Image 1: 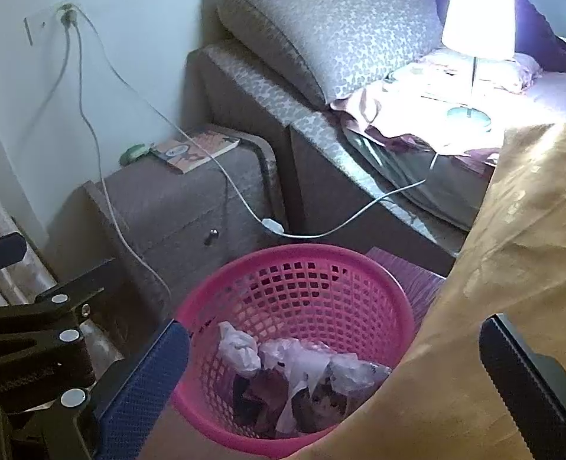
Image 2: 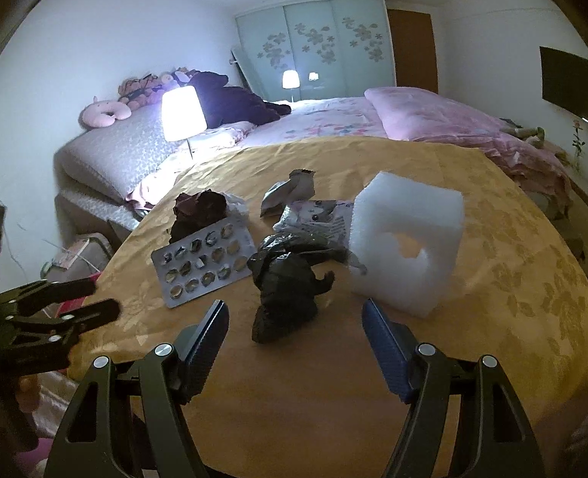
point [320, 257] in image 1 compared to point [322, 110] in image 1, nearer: Point [320, 257] in image 1.
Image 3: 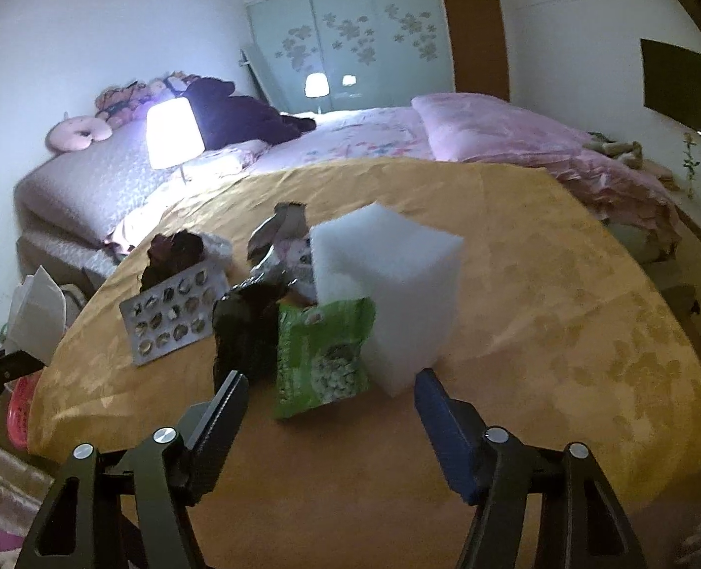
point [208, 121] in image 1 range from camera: 115 cm.
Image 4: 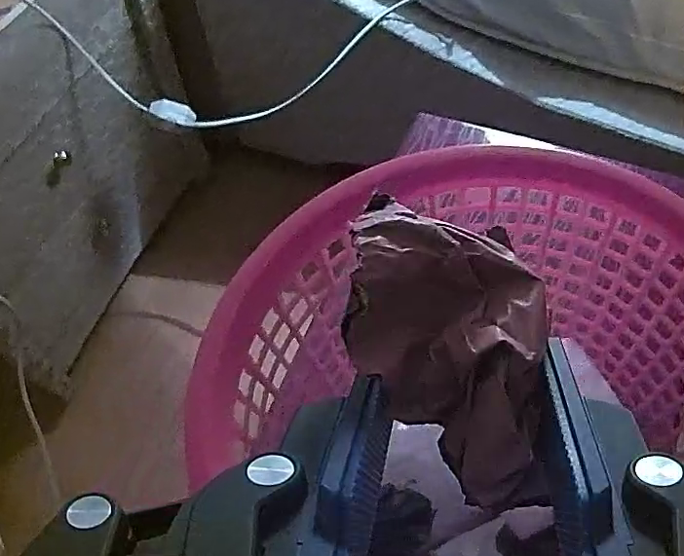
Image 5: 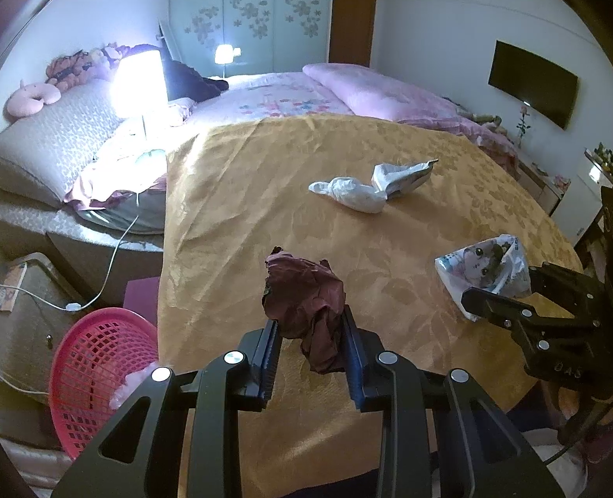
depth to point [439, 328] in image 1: 19 cm.
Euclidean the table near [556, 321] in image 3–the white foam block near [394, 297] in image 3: 14 cm.
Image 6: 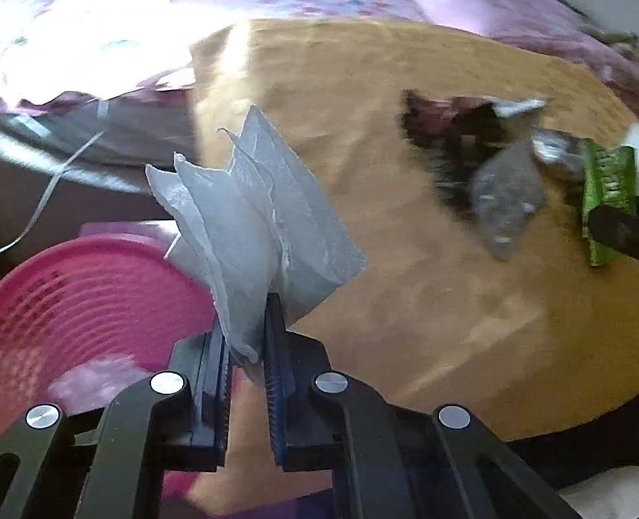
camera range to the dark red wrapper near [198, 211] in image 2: 21 cm.
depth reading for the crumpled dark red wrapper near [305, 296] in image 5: 11 cm.
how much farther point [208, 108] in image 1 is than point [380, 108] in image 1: 30 cm.
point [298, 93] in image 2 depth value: 308 cm.
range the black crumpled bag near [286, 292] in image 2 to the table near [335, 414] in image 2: 8 cm.
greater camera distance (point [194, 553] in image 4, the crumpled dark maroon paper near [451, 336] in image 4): The crumpled dark maroon paper near [451, 336] in image 4.
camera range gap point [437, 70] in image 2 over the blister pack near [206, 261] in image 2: 243 cm.
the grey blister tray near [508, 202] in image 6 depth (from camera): 25 cm.
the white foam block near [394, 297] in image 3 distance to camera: 12 cm.
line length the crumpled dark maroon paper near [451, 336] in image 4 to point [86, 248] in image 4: 75 cm.
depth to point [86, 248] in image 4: 76 cm.
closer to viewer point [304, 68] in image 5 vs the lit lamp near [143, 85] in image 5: The lit lamp near [143, 85] in image 5.
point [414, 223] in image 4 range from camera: 11 cm.
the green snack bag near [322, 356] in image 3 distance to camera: 14 cm.
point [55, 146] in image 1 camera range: 87 cm.
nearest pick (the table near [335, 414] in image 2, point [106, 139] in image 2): The table near [335, 414] in image 2.
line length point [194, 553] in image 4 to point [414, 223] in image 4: 7 cm.
